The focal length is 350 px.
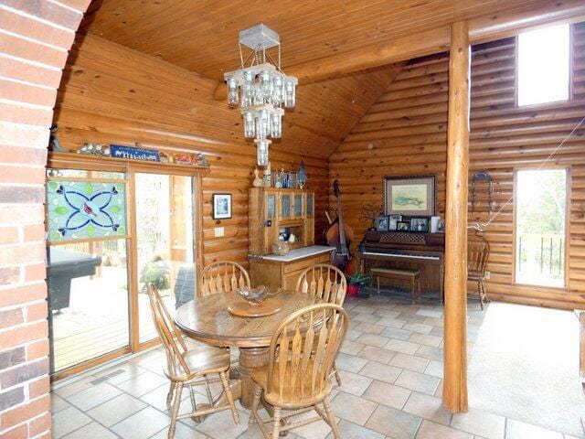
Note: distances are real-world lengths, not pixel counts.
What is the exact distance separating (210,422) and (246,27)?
9.62ft

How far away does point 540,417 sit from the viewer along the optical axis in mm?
2467

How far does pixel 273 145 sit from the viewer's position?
17.5 ft

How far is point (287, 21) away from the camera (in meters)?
2.67

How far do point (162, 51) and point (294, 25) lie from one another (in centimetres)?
119

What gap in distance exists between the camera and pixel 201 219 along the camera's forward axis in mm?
4137

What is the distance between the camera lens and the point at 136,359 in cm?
345

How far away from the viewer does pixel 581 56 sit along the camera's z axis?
4.61 metres

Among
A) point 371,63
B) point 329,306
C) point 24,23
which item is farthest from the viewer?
point 371,63

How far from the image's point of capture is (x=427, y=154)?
19.0 ft

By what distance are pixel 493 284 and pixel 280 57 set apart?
4.59 m

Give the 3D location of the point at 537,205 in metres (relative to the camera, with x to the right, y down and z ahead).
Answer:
(3.59, -0.21, 5.15)

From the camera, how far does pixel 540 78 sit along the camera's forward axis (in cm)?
498

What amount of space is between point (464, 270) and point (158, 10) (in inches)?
114

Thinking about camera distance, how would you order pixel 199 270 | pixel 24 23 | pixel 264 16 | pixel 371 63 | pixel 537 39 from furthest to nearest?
pixel 537 39, pixel 199 270, pixel 371 63, pixel 264 16, pixel 24 23

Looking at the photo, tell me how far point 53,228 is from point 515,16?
3.89m

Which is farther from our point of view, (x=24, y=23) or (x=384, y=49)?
(x=384, y=49)

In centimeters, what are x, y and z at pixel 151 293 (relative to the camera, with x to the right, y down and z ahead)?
(-95, 50, 236)

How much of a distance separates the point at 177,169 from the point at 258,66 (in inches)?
75.4

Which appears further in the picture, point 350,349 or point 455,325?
point 350,349

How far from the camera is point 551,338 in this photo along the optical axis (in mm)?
3889

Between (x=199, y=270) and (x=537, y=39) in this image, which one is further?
(x=537, y=39)

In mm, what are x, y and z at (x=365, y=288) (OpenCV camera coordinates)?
(1234, 1172, 5949)
